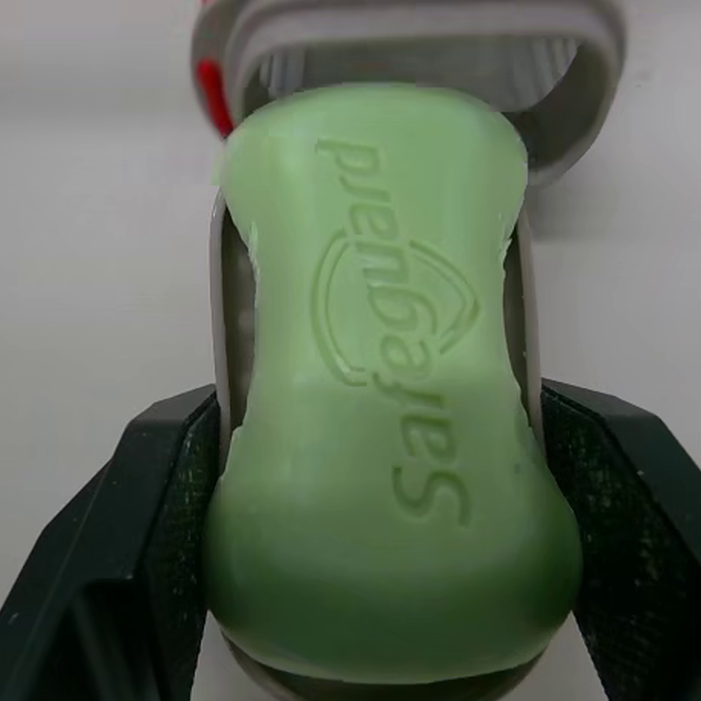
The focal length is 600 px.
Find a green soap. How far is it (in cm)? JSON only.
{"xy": [394, 542], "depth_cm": 6.8}
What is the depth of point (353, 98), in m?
0.09
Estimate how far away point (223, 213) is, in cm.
9.8
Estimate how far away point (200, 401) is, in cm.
8.8
